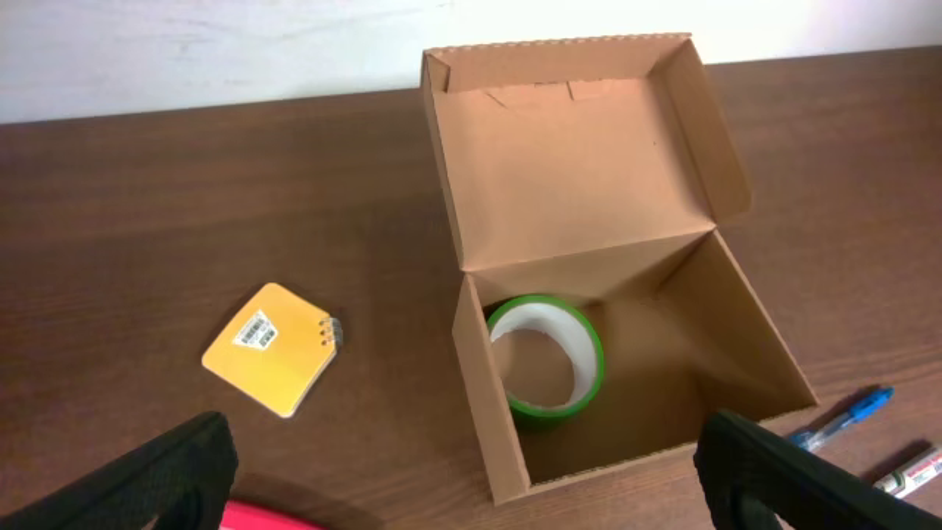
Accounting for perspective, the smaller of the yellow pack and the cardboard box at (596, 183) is the yellow pack.
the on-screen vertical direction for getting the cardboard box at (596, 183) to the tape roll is down
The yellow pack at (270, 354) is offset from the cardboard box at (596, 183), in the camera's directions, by 23.9 cm to the left, 12.5 cm down and 1.3 cm forward.
